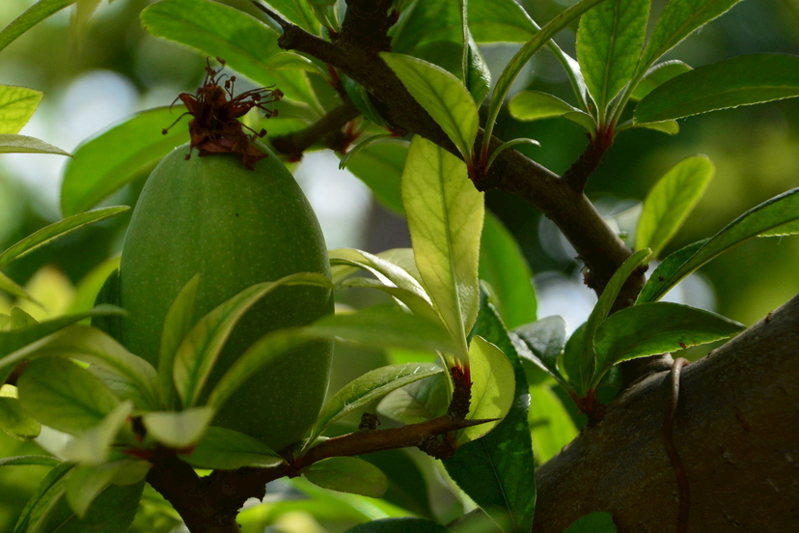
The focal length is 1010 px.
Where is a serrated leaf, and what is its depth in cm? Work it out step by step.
Pixel: (444, 234)
Endpoints: (426, 140), (463, 356)
Size in the image = sqrt((463 - 426)^2 + (356 - 140)^2) = 219 px
Physical size ≈ 5.6 cm
Distance = focal length * physical size / size in the image = 1010 * 5.6 / 219 = 25.8 cm
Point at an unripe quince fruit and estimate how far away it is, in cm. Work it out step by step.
Pixel: (227, 264)
Endpoints: (179, 149), (297, 439)
Size in the image = sqrt((297 - 179)^2 + (439 - 149)^2) = 313 px
Physical size ≈ 8.2 cm
Distance = focal length * physical size / size in the image = 1010 * 8.2 / 313 = 26.5 cm
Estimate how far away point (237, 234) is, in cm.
25.9
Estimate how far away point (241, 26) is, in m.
0.329
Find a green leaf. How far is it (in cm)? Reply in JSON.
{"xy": [502, 450], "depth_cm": 28.2}
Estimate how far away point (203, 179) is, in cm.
26.6
